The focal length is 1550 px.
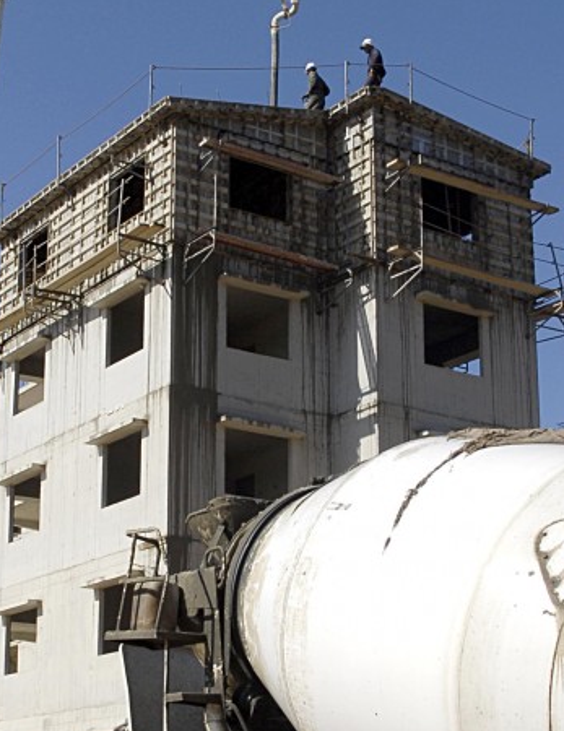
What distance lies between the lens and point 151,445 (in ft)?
112

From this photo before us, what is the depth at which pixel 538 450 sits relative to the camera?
31.6ft

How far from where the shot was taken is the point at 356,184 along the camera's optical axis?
3677 cm

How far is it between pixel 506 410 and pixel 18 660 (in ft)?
45.9

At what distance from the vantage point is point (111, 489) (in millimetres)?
39461

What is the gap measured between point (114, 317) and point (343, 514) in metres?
29.1

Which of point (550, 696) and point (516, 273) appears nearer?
point (550, 696)

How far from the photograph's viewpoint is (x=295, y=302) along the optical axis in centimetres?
3678

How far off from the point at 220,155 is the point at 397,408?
279 inches

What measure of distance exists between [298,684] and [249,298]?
27.5 meters

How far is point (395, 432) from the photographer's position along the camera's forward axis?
1378 inches

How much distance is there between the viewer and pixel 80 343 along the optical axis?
37840 millimetres

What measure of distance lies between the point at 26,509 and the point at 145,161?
42.3 ft

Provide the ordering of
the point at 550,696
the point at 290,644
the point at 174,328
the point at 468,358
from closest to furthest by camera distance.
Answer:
the point at 550,696 → the point at 290,644 → the point at 174,328 → the point at 468,358

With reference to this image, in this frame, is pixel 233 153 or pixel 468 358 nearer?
pixel 233 153

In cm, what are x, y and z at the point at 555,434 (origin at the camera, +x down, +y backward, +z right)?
(44, -984, 173)

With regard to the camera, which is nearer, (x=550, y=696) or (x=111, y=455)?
(x=550, y=696)

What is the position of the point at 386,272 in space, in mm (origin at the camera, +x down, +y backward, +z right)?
(-2160, -35848, 2401)

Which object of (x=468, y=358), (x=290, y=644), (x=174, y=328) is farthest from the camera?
(x=468, y=358)

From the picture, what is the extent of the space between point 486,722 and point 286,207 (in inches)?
1147

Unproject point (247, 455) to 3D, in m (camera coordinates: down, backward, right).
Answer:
(2.22, -38.17, -0.84)

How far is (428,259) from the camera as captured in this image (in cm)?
3557

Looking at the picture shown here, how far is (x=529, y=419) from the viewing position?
38083mm
